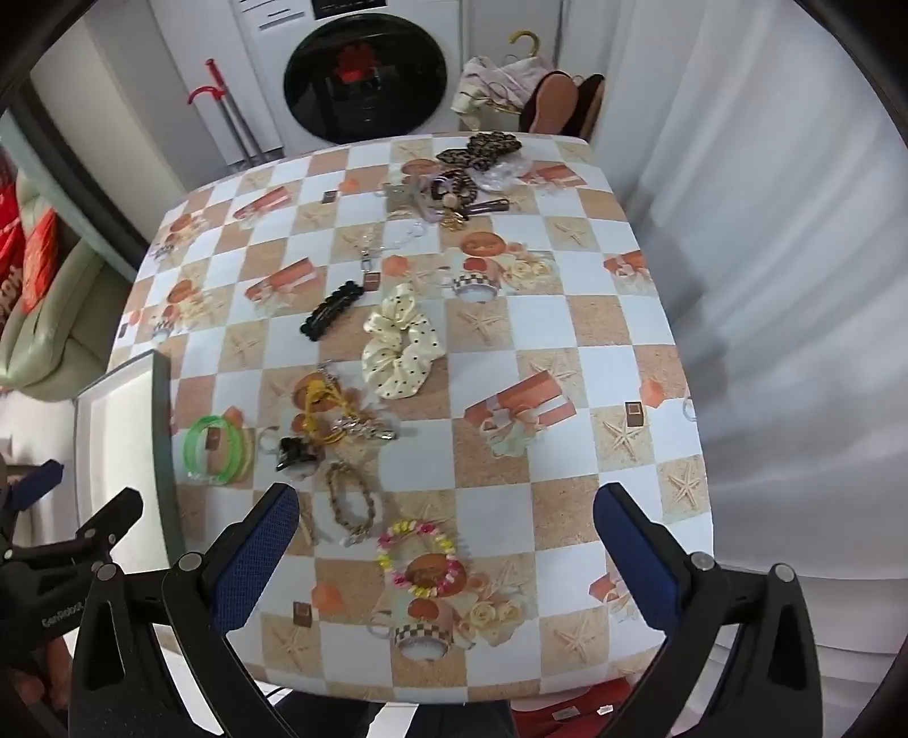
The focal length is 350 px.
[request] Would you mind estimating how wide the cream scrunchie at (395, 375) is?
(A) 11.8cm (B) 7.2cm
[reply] (B)
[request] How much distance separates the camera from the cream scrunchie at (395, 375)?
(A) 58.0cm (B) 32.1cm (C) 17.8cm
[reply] (B)
